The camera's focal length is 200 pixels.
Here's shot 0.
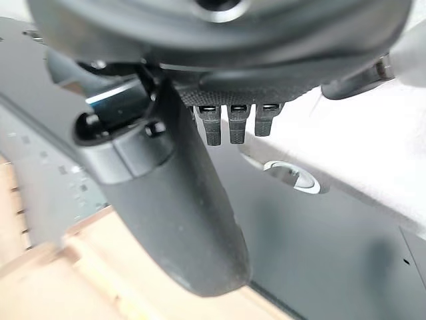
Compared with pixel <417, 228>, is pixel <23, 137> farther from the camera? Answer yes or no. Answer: No
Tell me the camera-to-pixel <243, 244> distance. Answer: Approx. 3.9 inches
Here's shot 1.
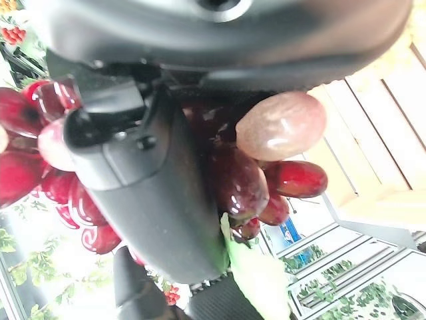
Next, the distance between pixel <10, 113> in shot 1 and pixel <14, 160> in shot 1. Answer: Approx. 0.8 inches
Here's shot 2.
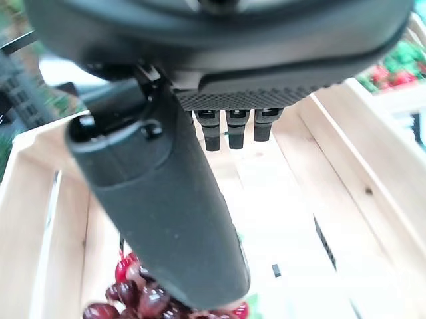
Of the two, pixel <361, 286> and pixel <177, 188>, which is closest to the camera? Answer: Pixel <177, 188>
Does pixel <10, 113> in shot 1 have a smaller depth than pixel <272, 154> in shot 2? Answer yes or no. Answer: Yes
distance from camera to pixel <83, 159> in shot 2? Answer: Approx. 2.1 inches
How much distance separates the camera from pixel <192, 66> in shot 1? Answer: Approx. 2.0 inches
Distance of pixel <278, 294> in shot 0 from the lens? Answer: Approx. 9.0 inches
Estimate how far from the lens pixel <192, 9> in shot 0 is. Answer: Approx. 1.6 inches
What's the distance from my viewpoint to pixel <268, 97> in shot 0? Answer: Approx. 3.0 inches
